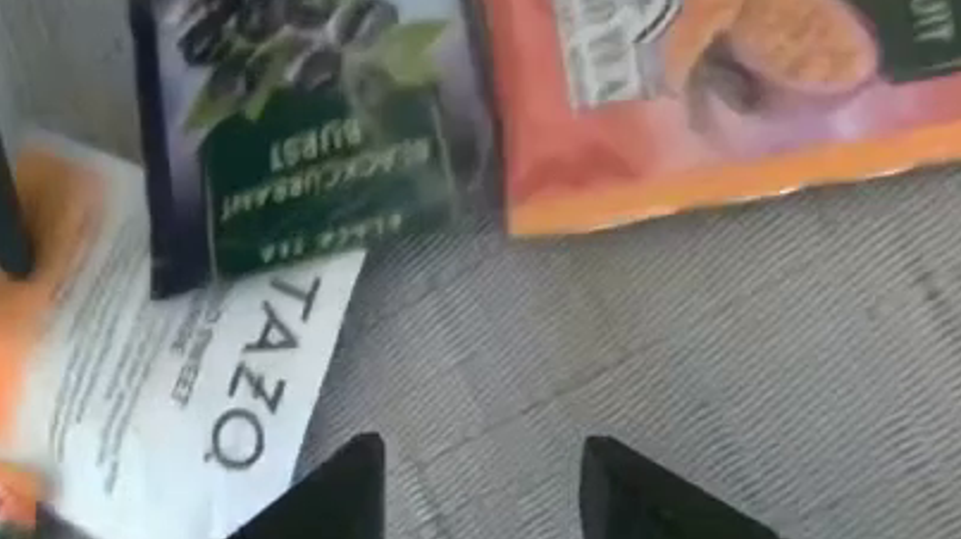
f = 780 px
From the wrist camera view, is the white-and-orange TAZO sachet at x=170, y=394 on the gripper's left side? Yes
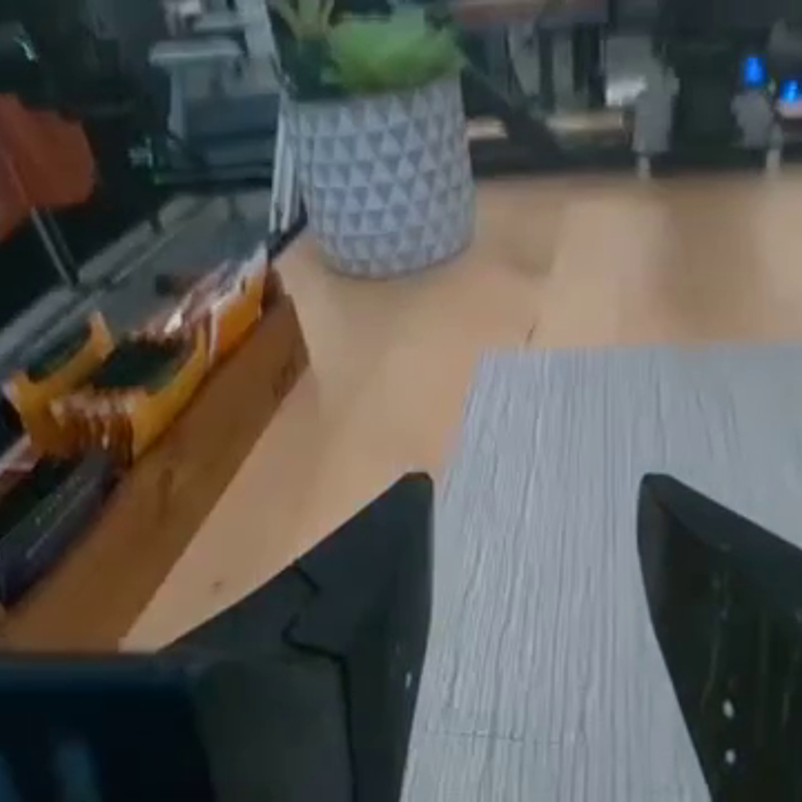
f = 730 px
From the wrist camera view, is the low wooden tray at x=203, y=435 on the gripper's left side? Yes
